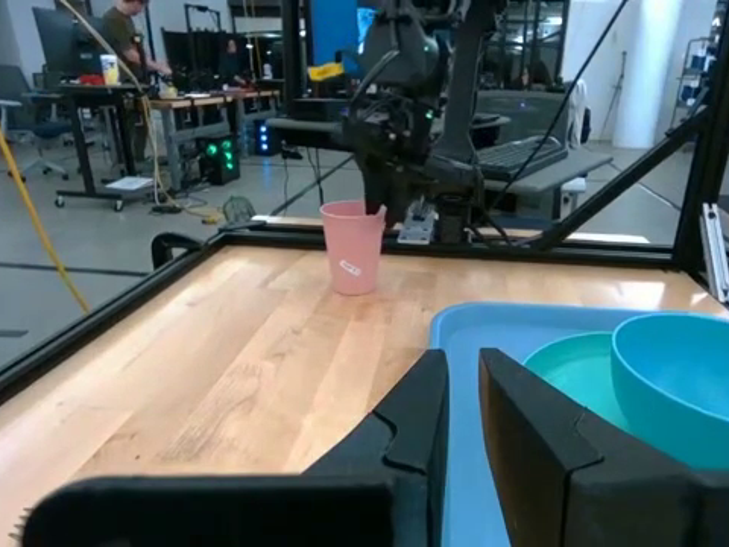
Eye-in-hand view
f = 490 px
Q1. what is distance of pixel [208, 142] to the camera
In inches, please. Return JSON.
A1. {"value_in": 193.9}

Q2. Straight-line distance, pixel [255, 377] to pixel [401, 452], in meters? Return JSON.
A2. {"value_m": 0.439}

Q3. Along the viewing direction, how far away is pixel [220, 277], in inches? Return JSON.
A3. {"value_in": 28.3}

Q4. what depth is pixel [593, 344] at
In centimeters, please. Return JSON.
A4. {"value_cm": 45.9}

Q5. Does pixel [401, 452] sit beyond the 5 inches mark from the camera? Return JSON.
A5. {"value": false}

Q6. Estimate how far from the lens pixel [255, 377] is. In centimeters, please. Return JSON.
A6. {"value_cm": 48.2}

